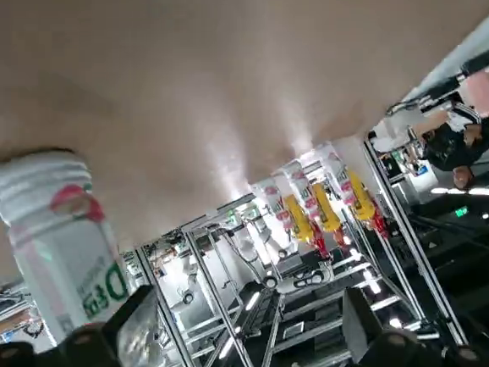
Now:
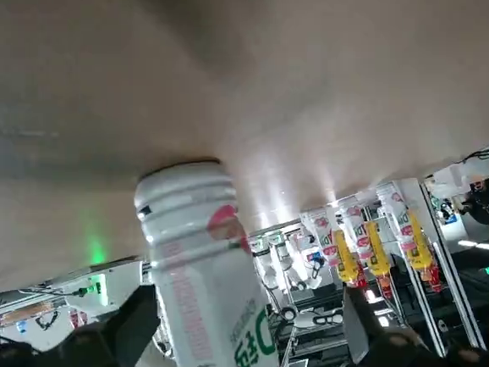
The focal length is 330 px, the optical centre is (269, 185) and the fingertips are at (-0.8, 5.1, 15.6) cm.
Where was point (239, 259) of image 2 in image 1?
[83, 228]
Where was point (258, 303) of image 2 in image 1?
[108, 260]
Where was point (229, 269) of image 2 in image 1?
[73, 237]
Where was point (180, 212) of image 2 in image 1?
[22, 196]
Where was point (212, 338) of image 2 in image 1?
[64, 294]
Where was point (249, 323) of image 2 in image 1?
[98, 278]
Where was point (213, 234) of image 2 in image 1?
[56, 211]
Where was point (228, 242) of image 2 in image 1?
[72, 216]
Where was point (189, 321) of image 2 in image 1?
[43, 284]
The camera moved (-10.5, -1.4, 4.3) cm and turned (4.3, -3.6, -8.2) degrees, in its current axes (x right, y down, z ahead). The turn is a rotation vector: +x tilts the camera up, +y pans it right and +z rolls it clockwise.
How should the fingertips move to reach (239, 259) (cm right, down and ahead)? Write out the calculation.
Match in image 1: (83, 228)
Lens distortion: small
Without the rotation = (83, 228) rotated by (-4.3, 3.6, 8.2) degrees = (102, 227)
Parallax in x = 102 − 239 = -137 px
Pixels from centre = 102 − 269 = -167 px
Depth = (focal length × move right − pixels from centre × move ahead) / parallax = (330 × (-10.5) − (-167) × 4.3) / (-137) = (-3465 − (-718.1)) / (-137) = -2746.9 / (-137) = 20.1 cm
Right of the camera = (x − centre x) × depth / focal length = (239 − 269) × 20.1 / 330 = -1.8 cm
Down from the camera = (y − centre y) × depth / focal length = (259 − 185) × 20.1 / 330 = 4.5 cm
From the fingertips = (right, down, depth) − fingertips = (-1.8, 4.5, 20.1) − (-0.8, 5.1, 15.6) = (-1.0, -0.6, 4.5) cm
Between the fingers? no
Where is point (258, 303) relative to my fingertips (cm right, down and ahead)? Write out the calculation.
Match in image 1: (108, 260)
Lens distortion: small
Without the rotation = (108, 260) rotated by (-4.3, 3.6, 8.2) degrees = (120, 262)
Parallax in x = 120 − 258 = -138 px
Pixels from centre = 120 − 269 = -149 px
Depth = (focal length × move right − pixels from centre × move ahead) / parallax = (330 × (-10.5) − (-149) × 4.3) / (-138) = (-3465 − (-640.7)) / (-138) = -2824.3 / (-138) = 20.5 cm
Right of the camera = (x − centre x) × depth / focal length = (258 − 269) × 20.5 / 330 = -0.7 cm
Down from the camera = (y − centre y) × depth / focal length = (303 − 185) × 20.5 / 330 = 7.3 cm
From the fingertips = (right, down, depth) − fingertips = (-0.7, 7.3, 20.5) − (-0.8, 5.1, 15.6) = (0.1, 2.2, 4.9) cm
Between the fingers? no
